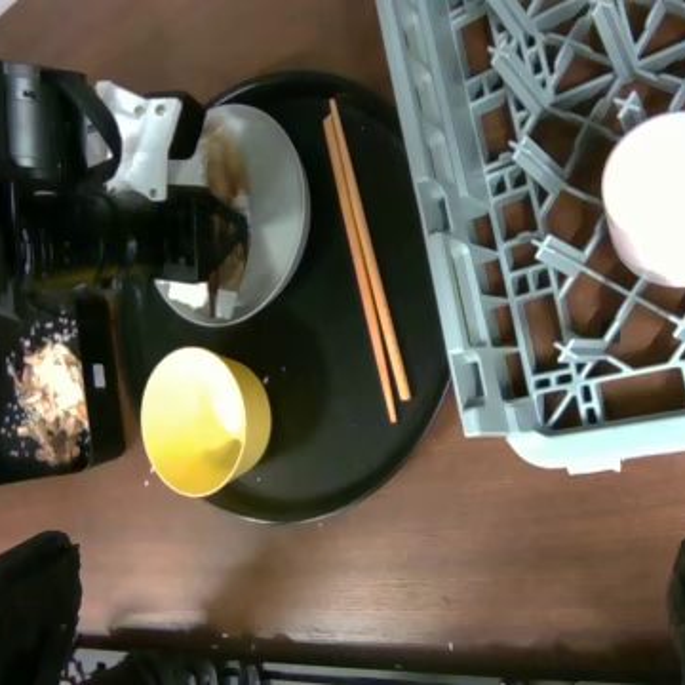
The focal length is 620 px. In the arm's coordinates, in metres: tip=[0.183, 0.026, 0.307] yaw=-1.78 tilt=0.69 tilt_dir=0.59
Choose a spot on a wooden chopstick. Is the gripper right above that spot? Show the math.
Wooden chopstick: at (341, 136)
Going straight down, the gripper lands at: (639, 418)
Error right in the picture ≈ -0.213 m
Error up in the picture ≈ 0.205 m
Picture right, in the arm's axes = (cos(yaw), sin(yaw)) = (cos(-1.78), sin(-1.78)) = (-0.208, -0.978)
Picture up, in the arm's axes = (-sin(yaw), cos(yaw)) = (0.978, -0.208)
Move = error right × picture right + error up × picture up = -0.213 × (-0.208, -0.978) + 0.205 × (0.978, -0.208) = (0.245, 0.166) m
New position = tip + move = (0.183, 0.026) + (0.245, 0.166) = (0.428, 0.192) m
Distance to move = √(0.245² + 0.166²) = 0.296 m
Lined up (within 0.02 m)? 0.296 ≥ 0.02, so no
